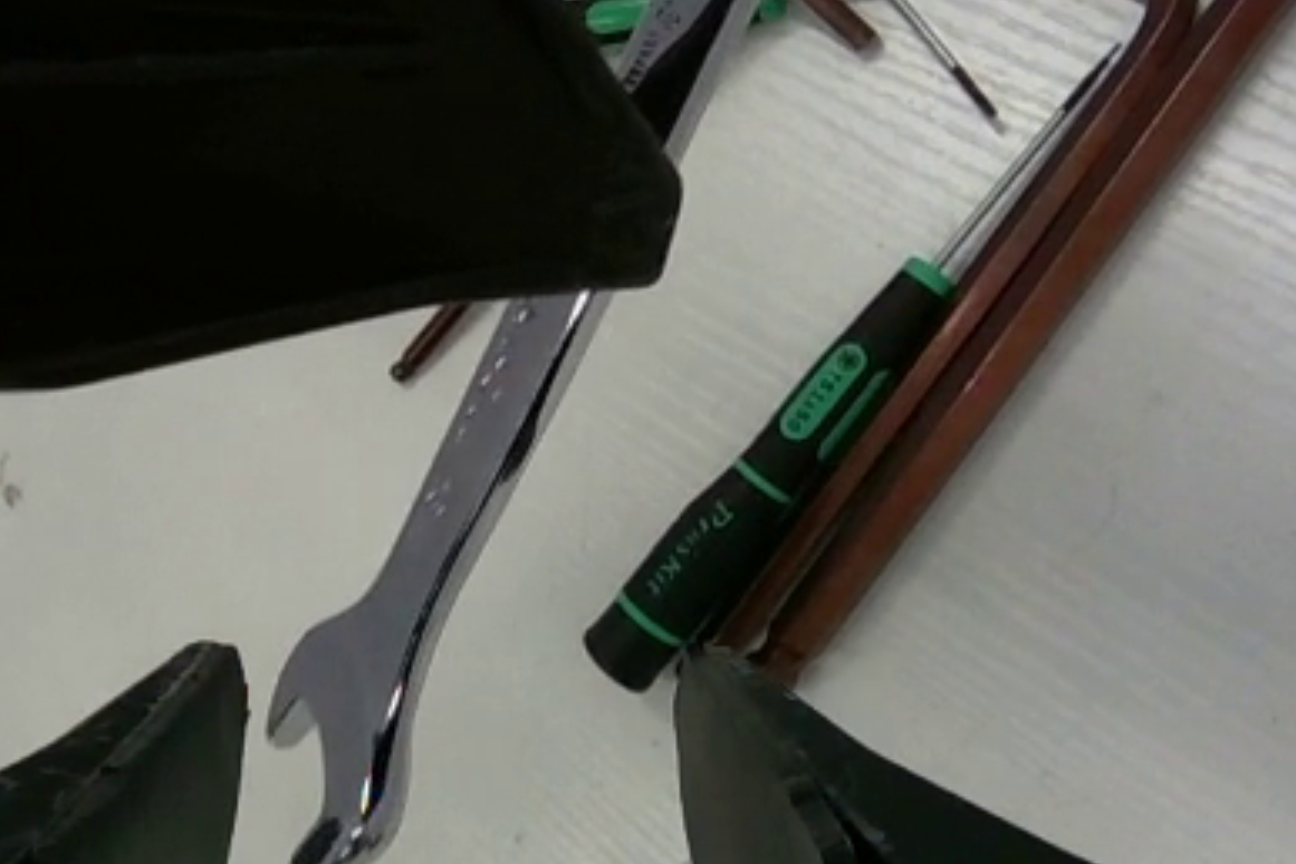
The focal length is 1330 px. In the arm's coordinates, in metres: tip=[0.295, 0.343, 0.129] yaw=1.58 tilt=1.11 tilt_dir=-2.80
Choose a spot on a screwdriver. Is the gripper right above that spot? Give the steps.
Screwdriver: pixel (768, 480)
Going straight down, the gripper lands at: (820, 680)
Gap right in the image ≈ -0.005 m
Gap up in the image ≈ 0.037 m
Image right, in the arm's axes = (cos(yaw), sin(yaw)) = (cos(1.58), sin(1.58)) = (-0.009, 1.000)
Image up, in the arm's axes = (-sin(yaw), cos(yaw)) = (-1.000, -0.009)
Move = gap right * image right + gap up * image up = -0.005 * (-0.009, 1.000) + 0.037 * (-1.000, -0.009) = (-0.037, -0.005) m
Target = tip + move = (0.295, 0.343) + (-0.037, -0.005) = (0.258, 0.338) m
Length of the move = sqrt((-0.037)^2 + (-0.005)^2) = 0.037 m
Lined up (within 0.02 m)? 0.037 >= 0.02, so no
